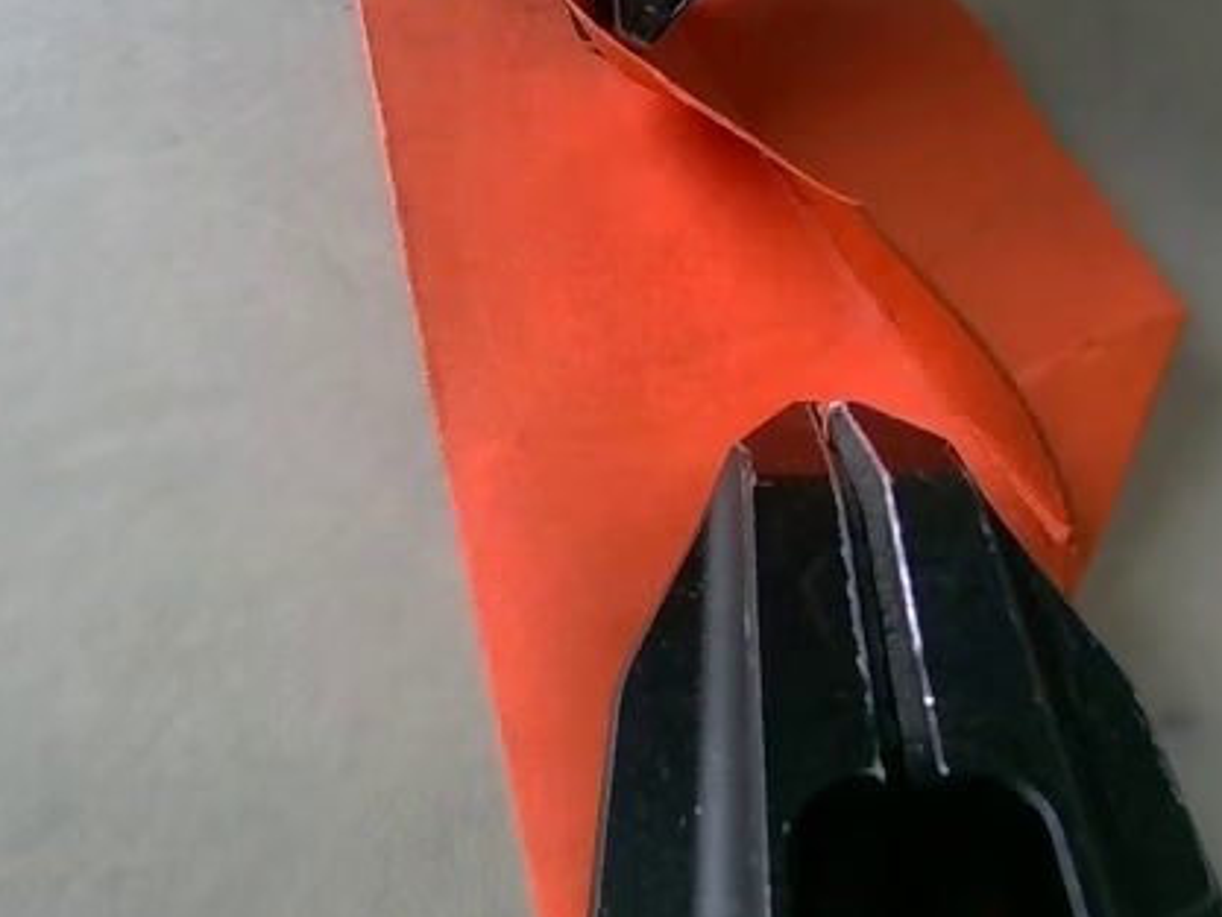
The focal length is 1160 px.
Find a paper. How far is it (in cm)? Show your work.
Position in the image: (824, 200)
Endpoints: (446, 458), (1179, 311)
Size in pixels = √((1179 − 446)² + (458 − 311)²) = 748 px
True size ≈ 7.8 cm
Distance = focal length × true size ÷ size in pixels = 1160 × 7.8 ÷ 748 = 12.1 cm
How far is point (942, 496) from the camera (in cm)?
7.5
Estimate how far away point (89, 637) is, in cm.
9.5
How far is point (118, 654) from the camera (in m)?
0.094
